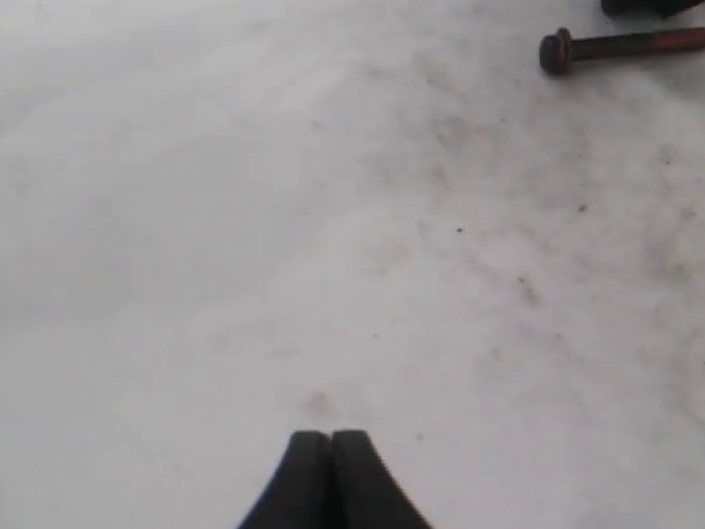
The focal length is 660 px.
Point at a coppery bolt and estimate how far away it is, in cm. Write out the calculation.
Pixel: (560, 50)
Opposite edges: (540, 55), (699, 27)
Size in the image = √((699 - 540)² + (55 - 27)²) = 161 px
Real size ≈ 7.1 cm
Distance = focal length × real size / size in the image = 660 × 7.1 / 161 = 29.1 cm
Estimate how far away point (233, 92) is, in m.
0.335
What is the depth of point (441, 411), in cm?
23.0
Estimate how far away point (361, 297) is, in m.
0.259
